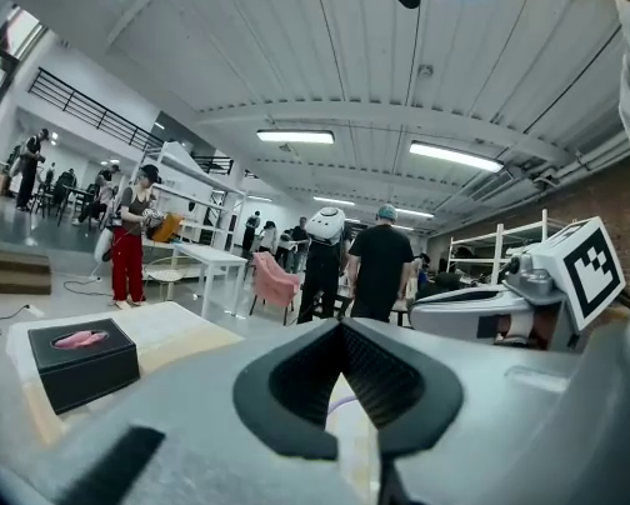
(1) What distance separates the surface at column 448, row 205 from the camera?
Solution: 395 centimeters
(2) how far the surface at column 476, row 218 from the surface at column 489, row 219
Solution: 39 centimeters
(3) Measure how far the surface at column 214, row 135 and the surface at column 453, row 265 are from each other.
Solution: 605 centimeters
(4) Give the 3D distance separating the surface at column 319, row 105 and the surface at column 393, row 139.
Solution: 118 centimeters
(5) Which has the larger distance to the camera, the surface at column 476, row 218 or the surface at column 319, row 105?
Solution: the surface at column 476, row 218
